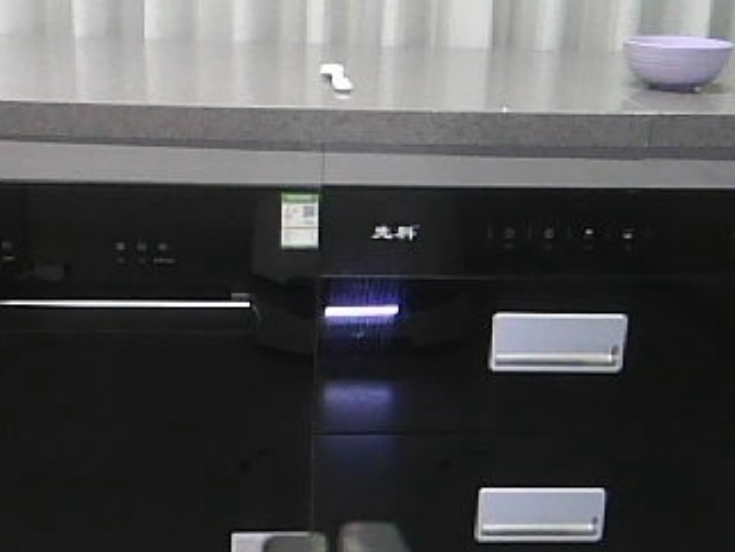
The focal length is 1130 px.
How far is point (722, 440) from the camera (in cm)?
142.4
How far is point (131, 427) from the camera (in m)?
1.362
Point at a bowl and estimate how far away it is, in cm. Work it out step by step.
Pixel: (678, 62)
Endpoints: (625, 58), (723, 66)
Apparent size = √((723 - 625)² + (66 - 58)²) = 98 px
Real size ≈ 11.6 cm
Depth = focal length · real size / apparent size = 1130 · 11.6 / 98 = 133.8 cm
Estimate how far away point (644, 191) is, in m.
1.304
